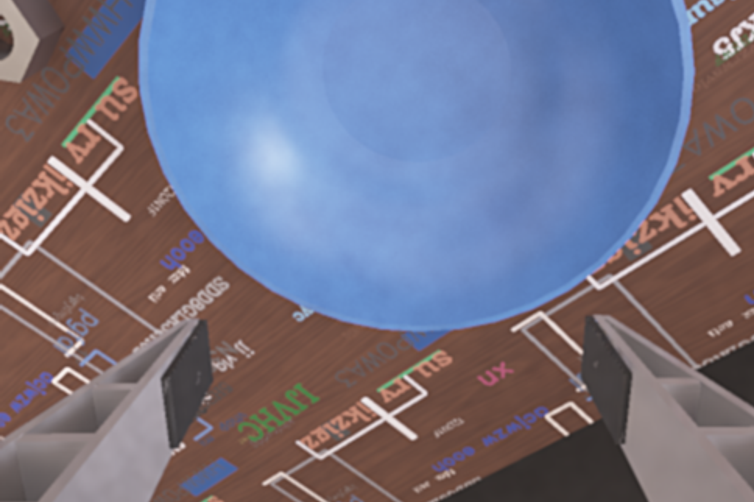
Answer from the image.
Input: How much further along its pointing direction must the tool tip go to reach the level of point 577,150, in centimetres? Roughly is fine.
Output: The gripper's remaining advance to be level with point 577,150 is 14 cm.
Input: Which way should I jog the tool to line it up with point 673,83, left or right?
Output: In this image, point 673,83 sits on the gripper's right.
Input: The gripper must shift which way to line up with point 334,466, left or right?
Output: To line up with point 334,466, the gripper must shift left.
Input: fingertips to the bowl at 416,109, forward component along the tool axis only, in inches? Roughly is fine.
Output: Only counting the approach direction, the bowl at 416,109 is forward of the fingertip plane by 6 in.
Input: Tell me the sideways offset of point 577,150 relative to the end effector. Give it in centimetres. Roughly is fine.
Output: For the fingers to line up with point 577,150, the hand should shift 7 cm to the right.
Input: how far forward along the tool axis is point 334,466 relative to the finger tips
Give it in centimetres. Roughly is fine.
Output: In the gripper's forward direction, the gap from the tips to point 334,466 measures 24 cm.
